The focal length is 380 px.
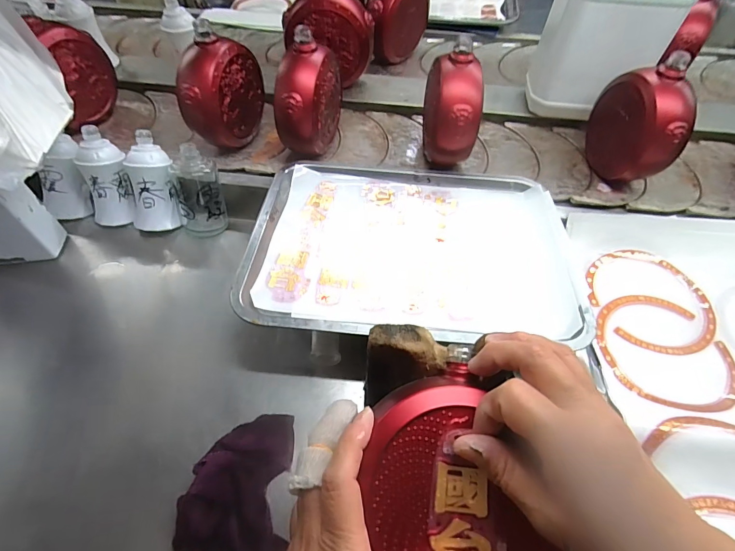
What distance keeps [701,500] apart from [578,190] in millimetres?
377

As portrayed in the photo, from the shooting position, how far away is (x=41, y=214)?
1.527 ft

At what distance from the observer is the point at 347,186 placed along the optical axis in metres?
0.501

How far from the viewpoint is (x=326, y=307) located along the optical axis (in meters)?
0.382

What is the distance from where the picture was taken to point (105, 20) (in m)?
0.824

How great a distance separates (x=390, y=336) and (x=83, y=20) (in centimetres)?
76.5

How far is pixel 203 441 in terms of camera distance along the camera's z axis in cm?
34.8

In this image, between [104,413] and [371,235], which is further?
[104,413]

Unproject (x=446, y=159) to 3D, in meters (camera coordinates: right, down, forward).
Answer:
(0.108, -0.159, 0.525)

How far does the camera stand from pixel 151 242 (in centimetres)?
52.4

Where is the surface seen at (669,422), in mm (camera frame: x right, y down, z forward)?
(271, 132, 345)

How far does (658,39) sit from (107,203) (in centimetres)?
76.4

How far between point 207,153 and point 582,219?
0.541 m

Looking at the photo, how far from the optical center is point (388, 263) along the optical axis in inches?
16.75

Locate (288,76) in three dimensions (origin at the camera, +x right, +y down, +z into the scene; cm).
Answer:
(-10.0, -25.3, 48.7)

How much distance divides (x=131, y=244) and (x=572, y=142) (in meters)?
0.685

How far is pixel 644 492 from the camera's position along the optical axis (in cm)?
17.5

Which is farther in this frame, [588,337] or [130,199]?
[130,199]

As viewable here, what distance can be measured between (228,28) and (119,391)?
2.459 feet

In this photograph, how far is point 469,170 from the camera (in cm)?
56.5

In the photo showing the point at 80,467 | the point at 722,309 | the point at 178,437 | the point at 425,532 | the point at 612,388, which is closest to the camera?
the point at 425,532

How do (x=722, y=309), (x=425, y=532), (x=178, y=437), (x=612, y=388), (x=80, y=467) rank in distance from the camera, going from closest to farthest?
(x=425, y=532)
(x=178, y=437)
(x=612, y=388)
(x=722, y=309)
(x=80, y=467)

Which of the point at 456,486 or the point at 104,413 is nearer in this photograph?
the point at 456,486
